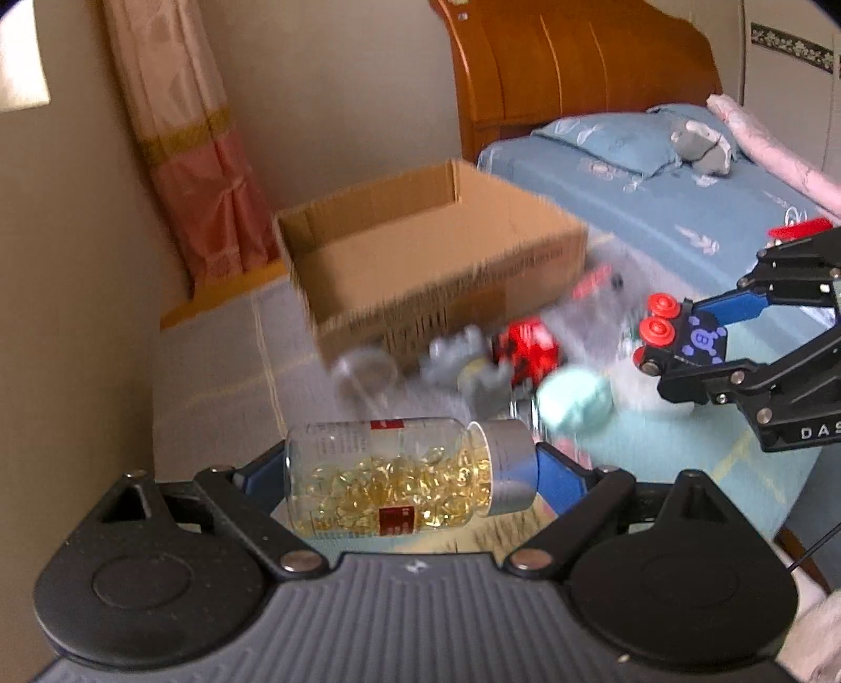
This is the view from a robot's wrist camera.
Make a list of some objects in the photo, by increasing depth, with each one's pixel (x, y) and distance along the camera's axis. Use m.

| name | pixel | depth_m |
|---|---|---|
| red object | [655, 331] | 0.176 |
| red object | [663, 305] | 0.181 |
| mint green ball | [573, 399] | 0.257 |
| gray plush toy | [461, 362] | 0.276 |
| red object | [533, 351] | 0.287 |
| red object | [595, 277] | 0.303 |
| cardboard box | [400, 264] | 0.415 |
| pink curtain | [219, 215] | 0.778 |
| gray plush toy | [708, 152] | 0.795 |
| blue pillow | [640, 143] | 0.869 |
| wooden headboard bed | [520, 66] | 0.968 |
| blue pillow | [701, 114] | 1.005 |

